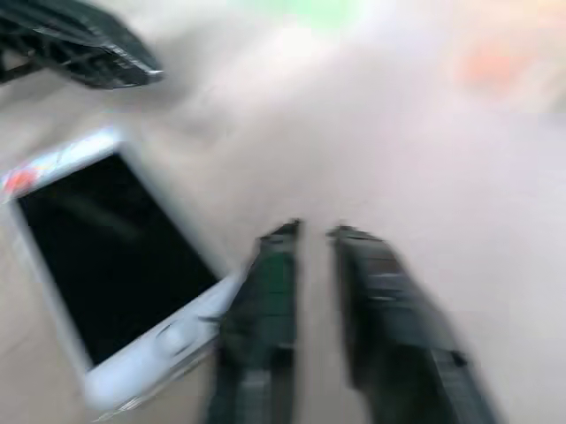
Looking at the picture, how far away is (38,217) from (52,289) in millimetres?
35

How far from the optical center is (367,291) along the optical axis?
0.066 metres

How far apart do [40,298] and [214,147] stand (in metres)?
0.090

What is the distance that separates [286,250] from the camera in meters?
0.078

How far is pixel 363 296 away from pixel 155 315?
0.073m

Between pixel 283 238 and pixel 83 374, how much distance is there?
0.074 metres

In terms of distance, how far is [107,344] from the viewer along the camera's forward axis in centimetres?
10.6

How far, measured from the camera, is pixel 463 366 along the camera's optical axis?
0.057 metres

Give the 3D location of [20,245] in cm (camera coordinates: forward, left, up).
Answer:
(13.3, 10.0, -1.3)

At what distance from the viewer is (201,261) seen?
123 millimetres

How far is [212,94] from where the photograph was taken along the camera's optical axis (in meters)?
0.185

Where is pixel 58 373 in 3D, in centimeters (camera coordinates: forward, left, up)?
(10.7, 6.9, -5.1)

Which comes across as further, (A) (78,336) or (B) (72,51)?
(B) (72,51)

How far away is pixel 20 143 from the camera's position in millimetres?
165

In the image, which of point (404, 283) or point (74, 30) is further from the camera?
point (74, 30)

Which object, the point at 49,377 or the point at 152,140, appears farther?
the point at 152,140

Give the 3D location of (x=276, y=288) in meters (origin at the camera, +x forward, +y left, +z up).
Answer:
(0.066, 0.000, -0.015)

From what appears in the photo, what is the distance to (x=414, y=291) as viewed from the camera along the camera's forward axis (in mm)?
67

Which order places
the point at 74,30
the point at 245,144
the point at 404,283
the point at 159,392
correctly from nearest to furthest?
the point at 404,283, the point at 159,392, the point at 74,30, the point at 245,144

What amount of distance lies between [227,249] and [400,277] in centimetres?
7.2

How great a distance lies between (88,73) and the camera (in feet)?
0.458

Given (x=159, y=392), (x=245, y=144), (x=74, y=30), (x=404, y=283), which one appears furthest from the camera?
(x=245, y=144)
